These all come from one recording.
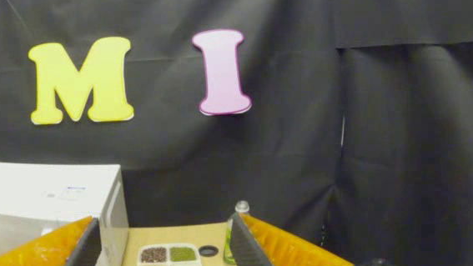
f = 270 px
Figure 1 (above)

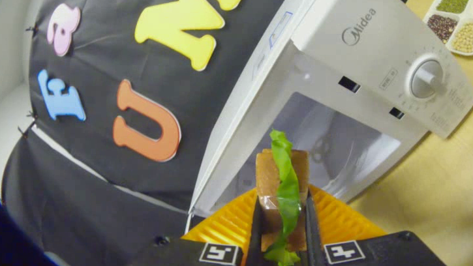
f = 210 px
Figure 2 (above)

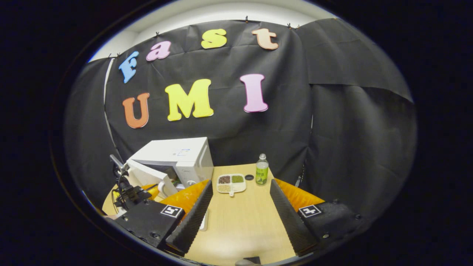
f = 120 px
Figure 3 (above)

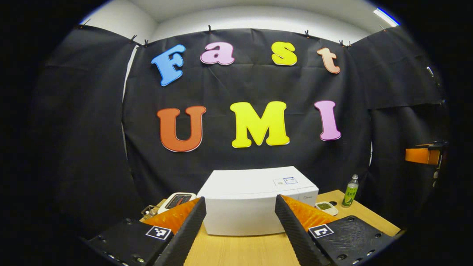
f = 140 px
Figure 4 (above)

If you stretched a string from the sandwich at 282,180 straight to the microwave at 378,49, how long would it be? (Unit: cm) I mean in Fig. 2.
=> 12.3 centimeters
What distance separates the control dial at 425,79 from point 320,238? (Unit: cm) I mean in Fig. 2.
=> 16.1 centimeters
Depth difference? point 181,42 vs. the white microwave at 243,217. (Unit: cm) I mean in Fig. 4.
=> 41.7 centimeters
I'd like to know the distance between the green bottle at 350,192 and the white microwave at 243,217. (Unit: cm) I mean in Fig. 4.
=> 49.3 centimeters
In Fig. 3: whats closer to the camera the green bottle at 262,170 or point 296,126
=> the green bottle at 262,170
